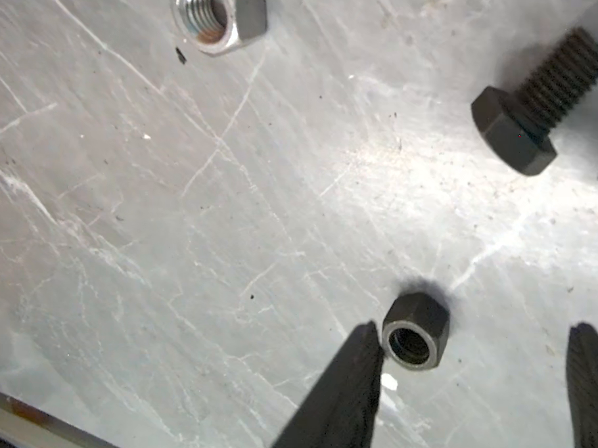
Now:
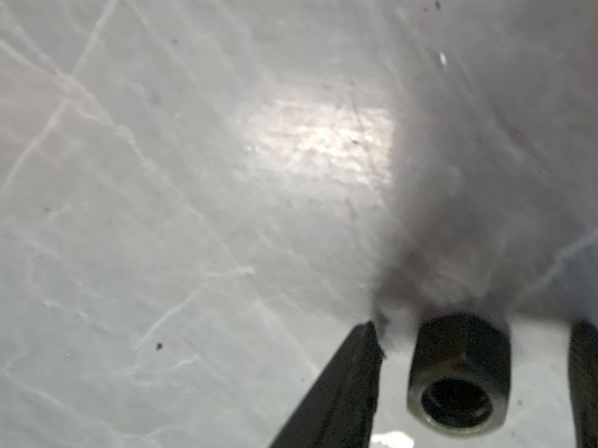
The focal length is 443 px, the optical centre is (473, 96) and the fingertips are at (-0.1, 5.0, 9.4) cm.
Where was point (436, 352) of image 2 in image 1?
[398, 311]
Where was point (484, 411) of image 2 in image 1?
[426, 354]
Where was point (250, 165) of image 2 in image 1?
[303, 192]
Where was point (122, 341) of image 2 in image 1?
[233, 291]
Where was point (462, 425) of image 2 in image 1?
[413, 362]
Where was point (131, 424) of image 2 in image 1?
[233, 348]
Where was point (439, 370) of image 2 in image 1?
[399, 321]
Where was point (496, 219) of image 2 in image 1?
[434, 235]
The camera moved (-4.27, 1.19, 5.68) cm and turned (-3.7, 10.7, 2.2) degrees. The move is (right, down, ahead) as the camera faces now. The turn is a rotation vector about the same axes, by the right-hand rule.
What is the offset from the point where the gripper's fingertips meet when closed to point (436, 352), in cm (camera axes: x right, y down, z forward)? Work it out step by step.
In image 1: (398, 311)
Lens distortion: small
Corrected for the turn = (398, 311) rotated by (3.7, -10.7, -2.2) degrees = (321, 290)
Shift in x = 321 - 436 = -115 px
Pixels from centre = 321 - 473 = -152 px
Depth = (focal length * move right - pixels from centre * move ahead) / shift = (443 * (-4.27) - (-152) * 5.68) / (-115) = (-1891.61 - (-863.36)) / (-115) = -1028.25 / (-115) = 8.9 cm
Right of the camera ≈ -0.8 cm
Down from the camera ≈ 4.9 cm
From the fingertips = (right, down, depth) - fingertips = (-0.8, 4.9, 8.9) - (-0.1, 5.0, 9.4) = (-0.7, -0.1, -0.5) cm
Between the fingers? yes
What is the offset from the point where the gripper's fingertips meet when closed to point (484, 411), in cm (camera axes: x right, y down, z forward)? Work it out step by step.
In image 1: (426, 354)
Lens distortion: small
Corrected for the turn = (426, 354) rotated by (3.7, -10.7, -2.2) degrees = (352, 328)
Shift in x = 352 - 484 = -132 px
Pixels from centre = 352 - 473 = -121 px
Depth = (focal length * move right - pixels from centre * move ahead) / shift = (443 * (-4.27) - (-121) * 5.68) / (-132) = (-1891.61 - (-687.28)) / (-132) = -1204.33 / (-132) = 9.1 cm
Right of the camera ≈ 0.2 cm
Down from the camera ≈ 6.1 cm
From the fingertips = (right, down, depth) - fingertips = (0.2, 6.1, 9.1) - (-0.1, 5.0, 9.4) = (0.3, 1.1, -0.3) cm
Between the fingers? yes
